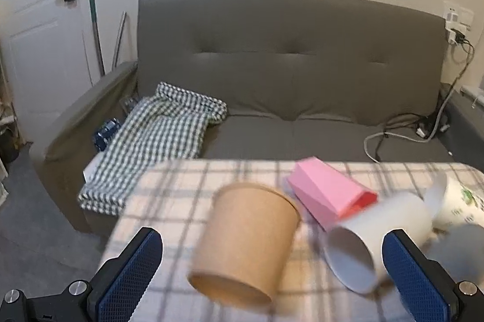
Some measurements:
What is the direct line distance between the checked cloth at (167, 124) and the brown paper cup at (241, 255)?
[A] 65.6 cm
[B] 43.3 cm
A

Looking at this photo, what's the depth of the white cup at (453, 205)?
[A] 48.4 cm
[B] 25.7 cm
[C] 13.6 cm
B

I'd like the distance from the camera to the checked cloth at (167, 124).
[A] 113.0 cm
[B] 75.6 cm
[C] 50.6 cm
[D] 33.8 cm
B

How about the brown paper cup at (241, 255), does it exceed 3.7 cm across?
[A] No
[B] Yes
B

